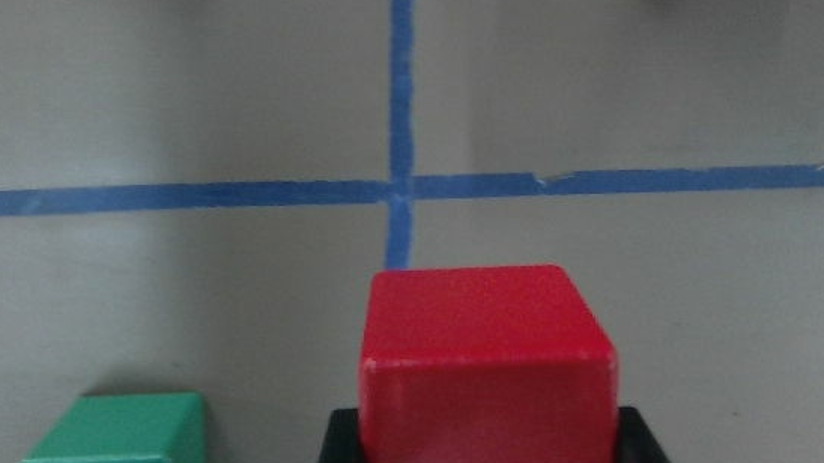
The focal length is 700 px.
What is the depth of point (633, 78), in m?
0.282
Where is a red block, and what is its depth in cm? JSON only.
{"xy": [489, 366], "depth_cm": 13.2}
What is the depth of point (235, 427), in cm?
28.8
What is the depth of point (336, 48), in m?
0.267
